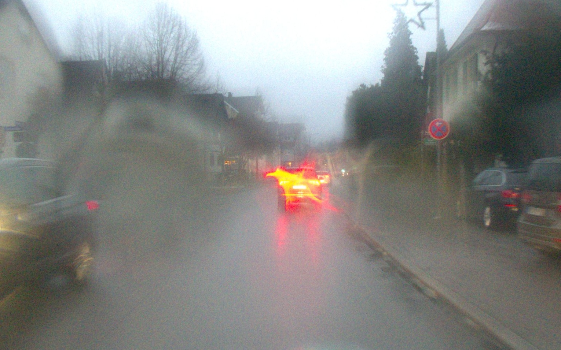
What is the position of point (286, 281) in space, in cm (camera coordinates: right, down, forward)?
(8, 144, 838)

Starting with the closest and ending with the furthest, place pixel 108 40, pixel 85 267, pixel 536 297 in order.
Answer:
pixel 536 297 → pixel 85 267 → pixel 108 40

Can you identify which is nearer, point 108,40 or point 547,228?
point 547,228

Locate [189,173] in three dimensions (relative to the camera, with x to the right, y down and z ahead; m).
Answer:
(-10.97, -0.16, 71.87)

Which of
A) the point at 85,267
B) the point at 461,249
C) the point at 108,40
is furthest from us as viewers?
the point at 108,40

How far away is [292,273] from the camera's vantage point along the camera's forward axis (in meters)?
8.98

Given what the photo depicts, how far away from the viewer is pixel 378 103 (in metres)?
40.3

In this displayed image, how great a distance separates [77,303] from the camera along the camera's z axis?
6.93m

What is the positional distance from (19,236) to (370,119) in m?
35.8

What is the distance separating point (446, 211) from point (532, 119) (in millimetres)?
4730

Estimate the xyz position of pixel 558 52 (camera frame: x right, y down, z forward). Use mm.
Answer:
(8109, -3389, 17055)

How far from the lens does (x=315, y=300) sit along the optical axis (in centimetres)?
728

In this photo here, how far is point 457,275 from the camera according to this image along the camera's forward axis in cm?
841

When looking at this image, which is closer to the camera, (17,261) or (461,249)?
(17,261)

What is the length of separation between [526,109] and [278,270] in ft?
38.6

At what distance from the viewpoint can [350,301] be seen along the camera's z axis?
7.20 metres

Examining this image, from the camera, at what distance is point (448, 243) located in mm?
11885

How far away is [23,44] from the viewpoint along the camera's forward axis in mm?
33922

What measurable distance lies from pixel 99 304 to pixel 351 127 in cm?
3584

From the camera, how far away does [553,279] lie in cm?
794

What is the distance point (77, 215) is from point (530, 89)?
1469 centimetres

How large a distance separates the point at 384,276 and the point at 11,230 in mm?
5380

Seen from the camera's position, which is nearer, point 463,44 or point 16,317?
point 16,317
